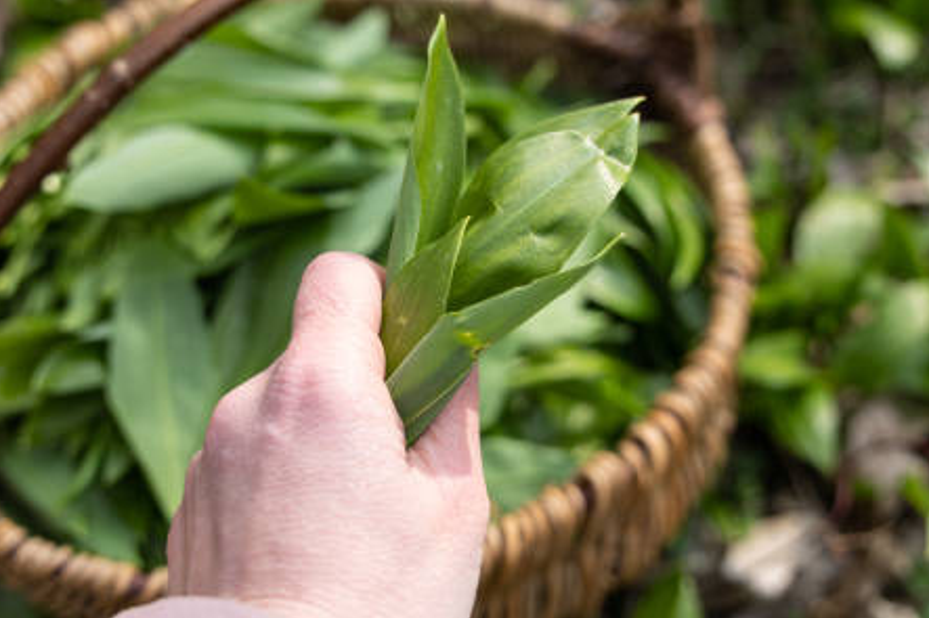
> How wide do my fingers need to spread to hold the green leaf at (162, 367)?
about 2 inches
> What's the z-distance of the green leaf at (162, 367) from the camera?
about 22 inches
